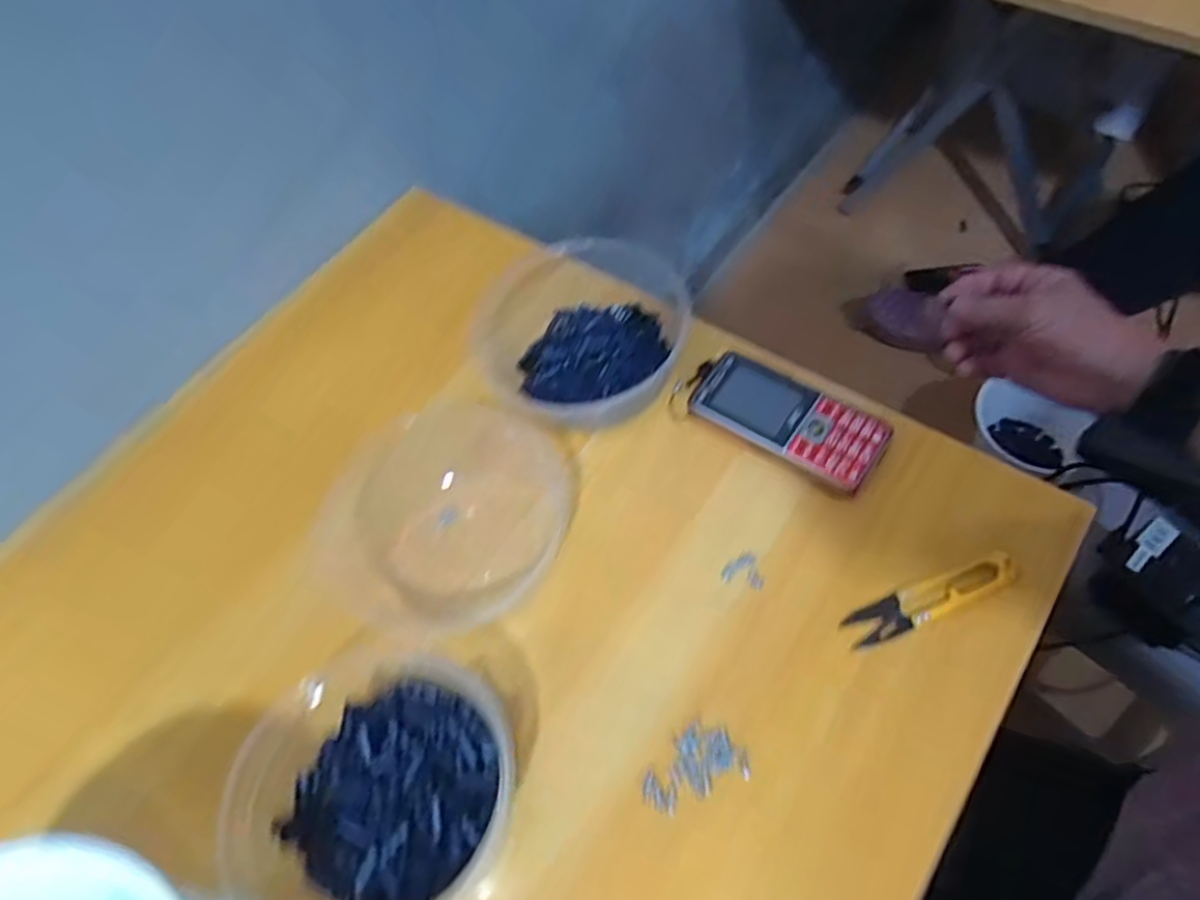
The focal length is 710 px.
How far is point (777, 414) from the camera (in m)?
0.457
